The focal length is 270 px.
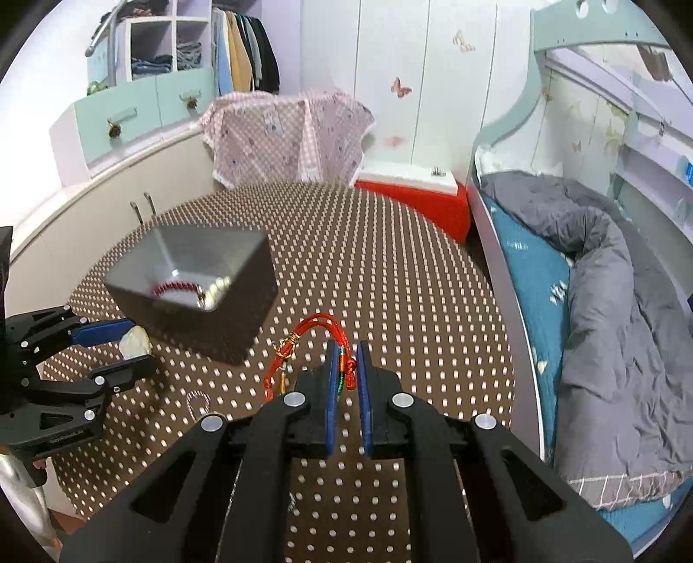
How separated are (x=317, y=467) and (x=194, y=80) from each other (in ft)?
4.370

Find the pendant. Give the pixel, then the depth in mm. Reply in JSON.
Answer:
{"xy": [134, 342], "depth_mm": 152}

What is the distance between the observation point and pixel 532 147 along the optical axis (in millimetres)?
1187

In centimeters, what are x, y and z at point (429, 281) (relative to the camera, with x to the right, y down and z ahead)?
(8.8, -0.2, 26.9)

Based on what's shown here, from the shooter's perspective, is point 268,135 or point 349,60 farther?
point 349,60

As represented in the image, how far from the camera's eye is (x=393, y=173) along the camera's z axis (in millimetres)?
1376

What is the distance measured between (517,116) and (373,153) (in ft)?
3.120

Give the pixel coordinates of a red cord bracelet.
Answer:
(312, 342)

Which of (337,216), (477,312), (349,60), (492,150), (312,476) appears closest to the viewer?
(312,476)

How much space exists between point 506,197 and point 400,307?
112.6 centimetres

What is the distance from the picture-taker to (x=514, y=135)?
46.56 inches

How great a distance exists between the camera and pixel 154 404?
0.157m

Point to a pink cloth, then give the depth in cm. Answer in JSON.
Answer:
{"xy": [295, 139], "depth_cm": 89.0}

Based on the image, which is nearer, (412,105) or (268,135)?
(268,135)

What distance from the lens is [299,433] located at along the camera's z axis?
67mm

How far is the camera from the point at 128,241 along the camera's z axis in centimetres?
32.8

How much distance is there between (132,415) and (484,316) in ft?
1.076

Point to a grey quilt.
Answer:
[615, 303]

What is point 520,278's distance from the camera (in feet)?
2.307

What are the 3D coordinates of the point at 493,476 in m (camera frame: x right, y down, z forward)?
(0.036, 0.047, 0.044)

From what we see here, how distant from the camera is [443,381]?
0.609ft
